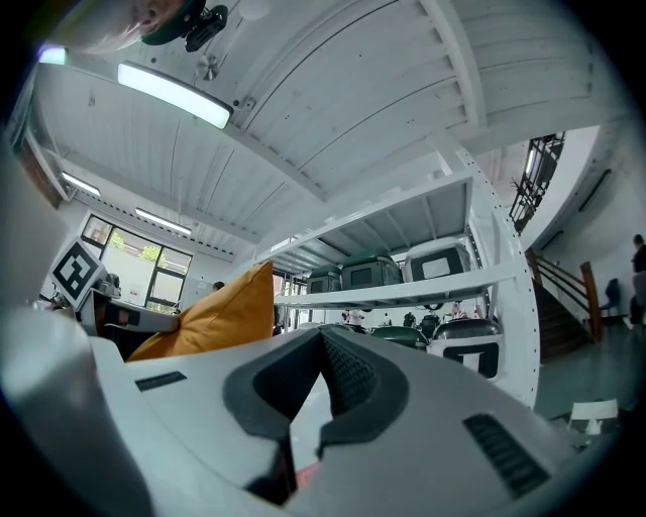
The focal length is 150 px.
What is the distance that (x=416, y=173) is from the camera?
1303 millimetres

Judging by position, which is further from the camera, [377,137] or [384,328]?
[377,137]

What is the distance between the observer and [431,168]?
1.20 metres

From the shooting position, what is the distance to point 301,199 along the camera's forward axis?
2.21 m

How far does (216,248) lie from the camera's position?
416.2 centimetres

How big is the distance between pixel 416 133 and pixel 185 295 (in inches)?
209.89

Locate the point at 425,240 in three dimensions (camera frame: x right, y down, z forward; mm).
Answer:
(786, -117, 1037)

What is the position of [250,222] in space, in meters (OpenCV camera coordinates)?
(-1.410, -0.658, 2.807)

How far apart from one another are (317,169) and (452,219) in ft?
4.95

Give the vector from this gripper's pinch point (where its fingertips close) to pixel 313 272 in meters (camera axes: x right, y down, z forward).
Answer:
(-0.065, 0.074, 1.089)

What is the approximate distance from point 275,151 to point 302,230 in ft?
4.12

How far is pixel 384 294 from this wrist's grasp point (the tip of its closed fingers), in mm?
533

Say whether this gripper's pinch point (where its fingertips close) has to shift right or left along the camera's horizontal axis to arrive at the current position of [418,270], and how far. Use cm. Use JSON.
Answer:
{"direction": "right", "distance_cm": 47.2}

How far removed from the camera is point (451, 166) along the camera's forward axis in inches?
35.14

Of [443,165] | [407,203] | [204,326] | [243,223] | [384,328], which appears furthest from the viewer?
[243,223]

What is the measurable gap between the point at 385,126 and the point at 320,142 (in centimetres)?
66.4

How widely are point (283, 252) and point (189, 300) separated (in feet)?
12.21

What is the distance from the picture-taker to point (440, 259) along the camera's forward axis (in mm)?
603

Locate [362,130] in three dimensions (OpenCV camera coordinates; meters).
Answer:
(0.392, -1.220, 1.215)

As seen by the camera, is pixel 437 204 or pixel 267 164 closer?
pixel 437 204

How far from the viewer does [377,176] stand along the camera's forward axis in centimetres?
150.0

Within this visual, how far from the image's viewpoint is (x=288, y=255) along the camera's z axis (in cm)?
142.6

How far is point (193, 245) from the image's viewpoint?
3.67m

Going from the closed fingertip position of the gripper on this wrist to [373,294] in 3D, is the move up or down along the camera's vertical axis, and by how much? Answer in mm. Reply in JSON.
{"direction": "down", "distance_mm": 104}

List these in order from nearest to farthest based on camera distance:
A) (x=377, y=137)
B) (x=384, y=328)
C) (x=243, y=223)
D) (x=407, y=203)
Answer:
(x=407, y=203)
(x=384, y=328)
(x=377, y=137)
(x=243, y=223)

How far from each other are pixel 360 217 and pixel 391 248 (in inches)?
22.26

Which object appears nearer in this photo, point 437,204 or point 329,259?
point 437,204
